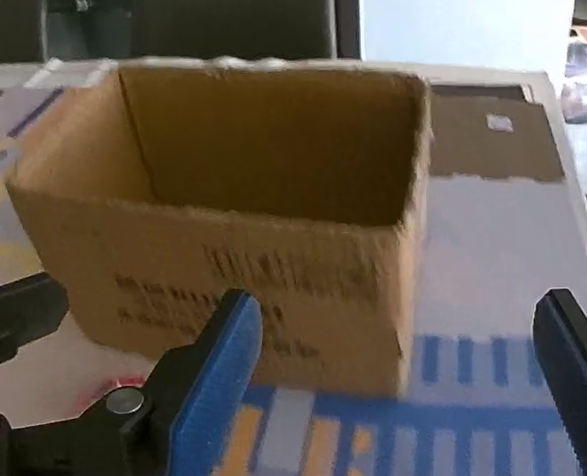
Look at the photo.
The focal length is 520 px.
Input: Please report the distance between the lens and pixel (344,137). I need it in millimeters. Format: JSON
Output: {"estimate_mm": 351}
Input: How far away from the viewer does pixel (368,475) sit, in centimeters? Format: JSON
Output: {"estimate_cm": 28.1}
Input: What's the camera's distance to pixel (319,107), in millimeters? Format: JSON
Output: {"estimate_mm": 340}
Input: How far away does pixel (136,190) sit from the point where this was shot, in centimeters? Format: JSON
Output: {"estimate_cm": 41.9}
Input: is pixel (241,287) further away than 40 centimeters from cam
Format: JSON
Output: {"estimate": false}
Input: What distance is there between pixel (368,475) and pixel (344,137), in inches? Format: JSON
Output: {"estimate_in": 8.6}
